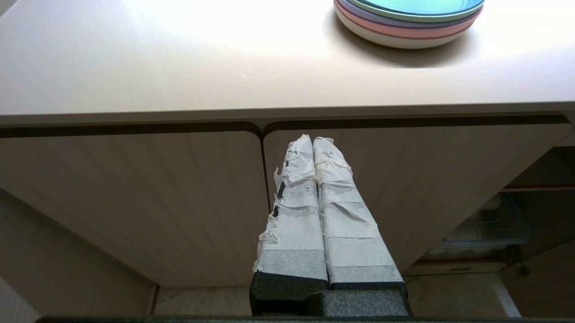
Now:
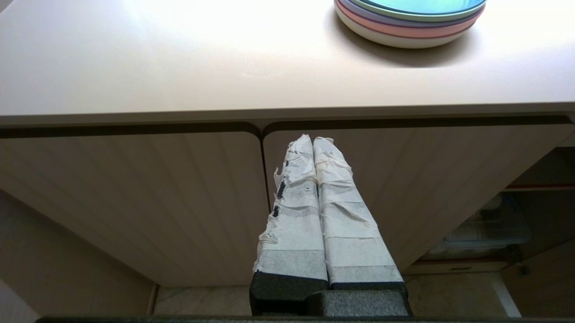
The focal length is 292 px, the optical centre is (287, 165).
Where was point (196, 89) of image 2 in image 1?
[197, 89]
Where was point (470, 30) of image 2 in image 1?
[468, 31]
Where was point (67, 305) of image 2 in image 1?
[67, 305]
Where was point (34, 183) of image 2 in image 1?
[36, 183]
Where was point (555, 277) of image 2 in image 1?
[555, 277]
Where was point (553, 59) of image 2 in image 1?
[551, 59]
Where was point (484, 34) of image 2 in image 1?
[482, 34]
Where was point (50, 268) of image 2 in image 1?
[50, 268]
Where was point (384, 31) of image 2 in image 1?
[383, 32]
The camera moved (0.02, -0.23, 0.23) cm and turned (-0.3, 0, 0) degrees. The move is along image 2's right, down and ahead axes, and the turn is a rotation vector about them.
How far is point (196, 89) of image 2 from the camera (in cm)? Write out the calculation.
In image 1: (197, 89)
Lens distortion: small
Without the rotation = (197, 89) rotated by (0.3, 0, 0) degrees = (197, 87)
Shift in y = 87 - 89 = -2 px, too small to triangulate
Estimated depth: about 34.3 cm
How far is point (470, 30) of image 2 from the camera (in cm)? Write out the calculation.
In image 1: (468, 31)
Lens distortion: small
Without the rotation = (468, 31) rotated by (0.3, 0, 0) degrees = (468, 29)
Shift in x = 468 - 470 = -2 px, too small to triangulate
Estimated depth: about 41.8 cm
